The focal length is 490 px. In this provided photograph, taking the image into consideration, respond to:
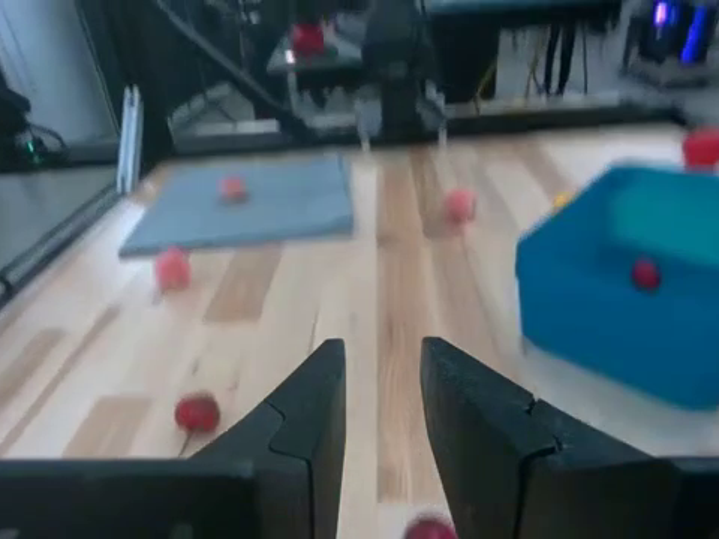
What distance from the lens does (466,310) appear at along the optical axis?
353mm

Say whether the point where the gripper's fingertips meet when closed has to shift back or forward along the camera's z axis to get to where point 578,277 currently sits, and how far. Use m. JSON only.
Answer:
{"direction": "forward", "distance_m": 0.156}

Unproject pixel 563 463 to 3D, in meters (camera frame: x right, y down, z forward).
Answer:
(0.023, 0.022, 0.056)

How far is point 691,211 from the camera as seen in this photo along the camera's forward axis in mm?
376

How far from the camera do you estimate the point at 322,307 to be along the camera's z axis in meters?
0.367

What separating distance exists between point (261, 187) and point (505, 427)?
1.778 ft

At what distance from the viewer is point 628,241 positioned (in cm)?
41.0

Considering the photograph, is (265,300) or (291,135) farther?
(291,135)

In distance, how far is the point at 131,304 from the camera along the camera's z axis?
0.386 m

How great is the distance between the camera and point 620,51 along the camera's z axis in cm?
474.3

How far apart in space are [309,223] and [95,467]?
0.452 metres

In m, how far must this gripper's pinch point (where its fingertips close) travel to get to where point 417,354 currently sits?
0.212

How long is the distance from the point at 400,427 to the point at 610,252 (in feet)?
0.818

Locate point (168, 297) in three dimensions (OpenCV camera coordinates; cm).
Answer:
(-15.8, 2.3, 39.3)

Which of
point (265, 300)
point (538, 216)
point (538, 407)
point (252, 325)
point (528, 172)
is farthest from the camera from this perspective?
point (528, 172)

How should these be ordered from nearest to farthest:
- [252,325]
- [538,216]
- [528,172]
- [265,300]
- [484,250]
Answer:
[252,325], [265,300], [484,250], [538,216], [528,172]

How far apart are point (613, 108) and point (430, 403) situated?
0.746 m

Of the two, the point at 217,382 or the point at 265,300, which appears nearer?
the point at 217,382

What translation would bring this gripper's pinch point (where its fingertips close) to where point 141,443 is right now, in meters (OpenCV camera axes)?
(-0.128, 0.079, 0.155)

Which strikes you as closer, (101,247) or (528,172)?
(101,247)

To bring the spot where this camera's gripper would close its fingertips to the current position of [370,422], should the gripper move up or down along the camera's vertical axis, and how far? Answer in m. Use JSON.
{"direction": "down", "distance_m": 0.066}

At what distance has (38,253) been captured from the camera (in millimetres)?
477

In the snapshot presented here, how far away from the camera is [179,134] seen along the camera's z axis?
0.727m

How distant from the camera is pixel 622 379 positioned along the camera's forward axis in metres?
0.280

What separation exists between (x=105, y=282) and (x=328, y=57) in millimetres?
762

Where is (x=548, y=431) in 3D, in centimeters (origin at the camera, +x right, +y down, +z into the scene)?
(2.5, 2.1, 6.4)

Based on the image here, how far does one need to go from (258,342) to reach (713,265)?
345 millimetres
